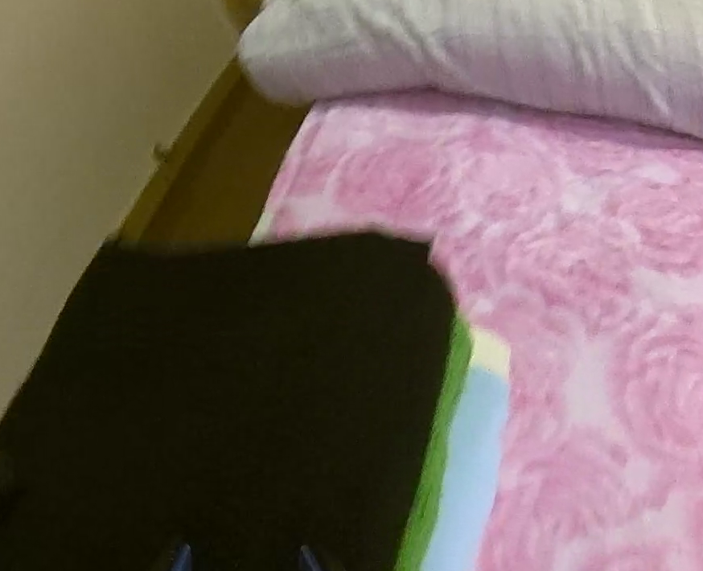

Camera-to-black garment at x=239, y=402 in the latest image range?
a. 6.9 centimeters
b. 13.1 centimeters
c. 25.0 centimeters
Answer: c
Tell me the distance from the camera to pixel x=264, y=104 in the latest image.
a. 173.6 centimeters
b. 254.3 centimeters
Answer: a
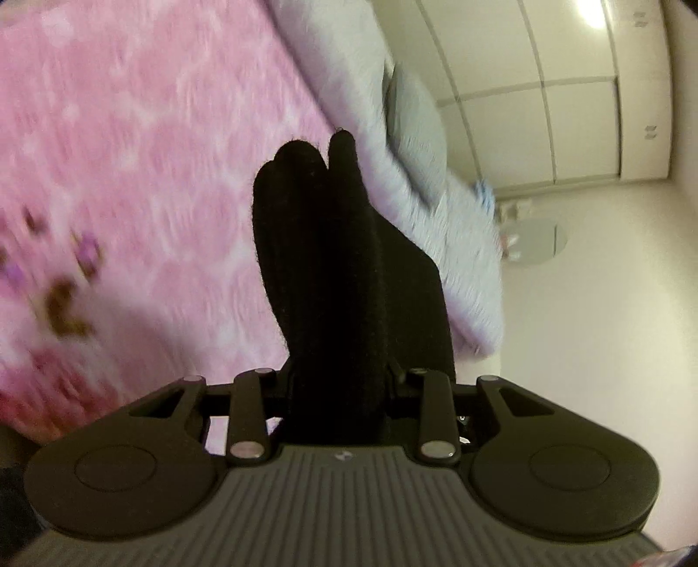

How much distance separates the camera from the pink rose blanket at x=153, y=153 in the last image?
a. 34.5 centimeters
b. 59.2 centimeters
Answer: a
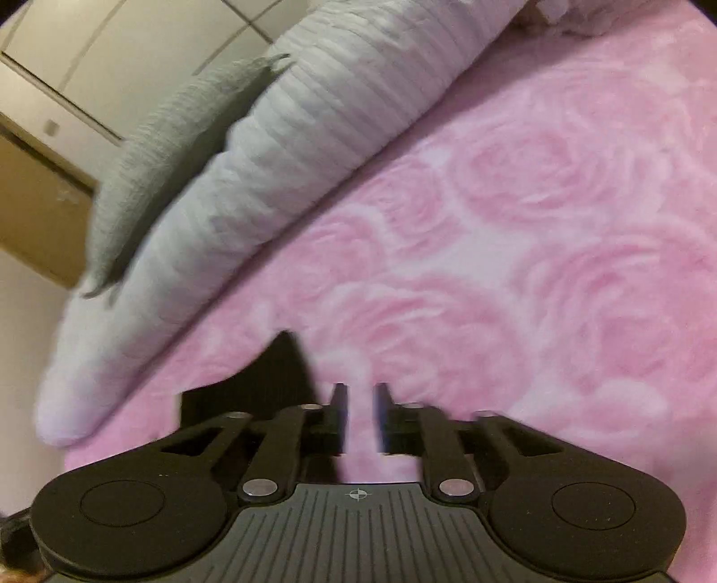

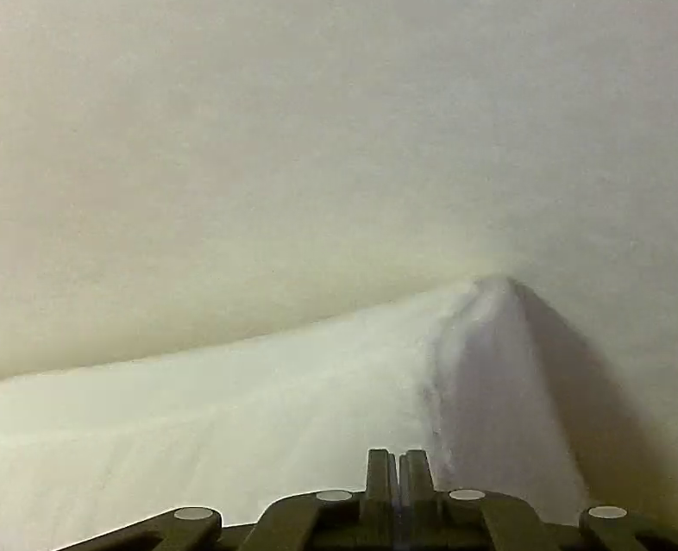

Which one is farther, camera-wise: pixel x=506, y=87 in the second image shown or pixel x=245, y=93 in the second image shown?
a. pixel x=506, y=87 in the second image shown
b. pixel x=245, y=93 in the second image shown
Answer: a
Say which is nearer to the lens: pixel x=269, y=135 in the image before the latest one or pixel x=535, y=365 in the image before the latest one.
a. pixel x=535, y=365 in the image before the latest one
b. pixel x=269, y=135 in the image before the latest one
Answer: a
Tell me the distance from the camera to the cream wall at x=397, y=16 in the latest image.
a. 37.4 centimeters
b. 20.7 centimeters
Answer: a
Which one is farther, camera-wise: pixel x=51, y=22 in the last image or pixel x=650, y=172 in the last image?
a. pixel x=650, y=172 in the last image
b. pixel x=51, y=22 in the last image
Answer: b
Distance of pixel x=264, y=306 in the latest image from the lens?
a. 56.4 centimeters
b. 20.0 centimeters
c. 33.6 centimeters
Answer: a
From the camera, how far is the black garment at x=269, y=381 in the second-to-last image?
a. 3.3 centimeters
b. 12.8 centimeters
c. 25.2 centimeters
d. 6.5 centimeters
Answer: c
